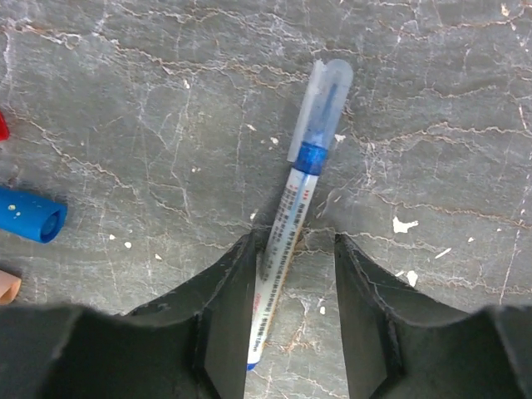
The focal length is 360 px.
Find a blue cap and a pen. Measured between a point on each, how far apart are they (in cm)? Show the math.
Blue cap: at (16, 211), depth ≈ 13.6 cm
Pen: at (332, 75), depth ≈ 14.0 cm
Offset in the image plane ≈ 13.2 cm
Depth offset = 14.0 - 13.6 = 0.4 cm
Total distance = √(offset in the image plane² + depth offset²) = √(13.2² + 0.4²) = 13.2 cm
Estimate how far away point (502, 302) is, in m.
0.162
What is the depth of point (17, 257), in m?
0.154
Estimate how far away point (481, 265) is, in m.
0.158
